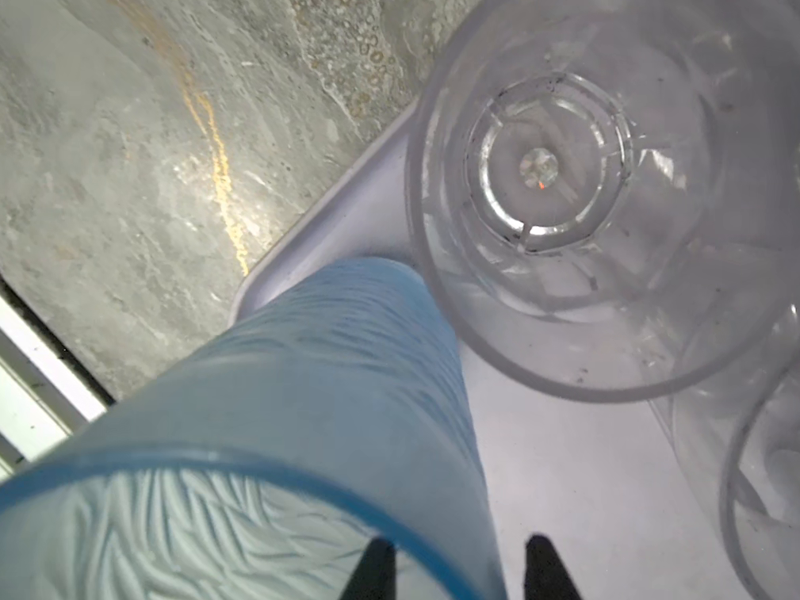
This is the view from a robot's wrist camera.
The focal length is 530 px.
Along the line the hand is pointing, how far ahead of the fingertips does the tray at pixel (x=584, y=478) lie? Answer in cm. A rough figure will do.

9

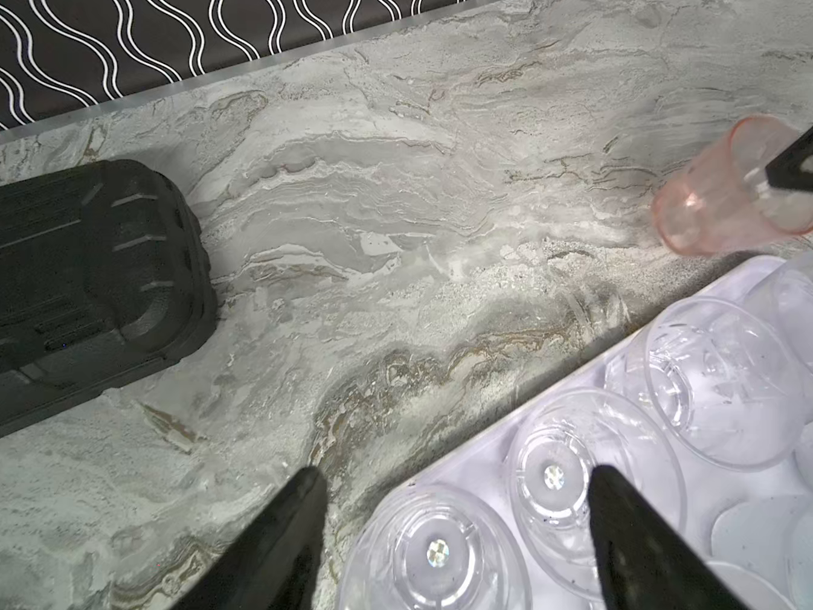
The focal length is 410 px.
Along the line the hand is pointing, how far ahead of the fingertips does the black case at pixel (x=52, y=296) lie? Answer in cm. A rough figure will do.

15

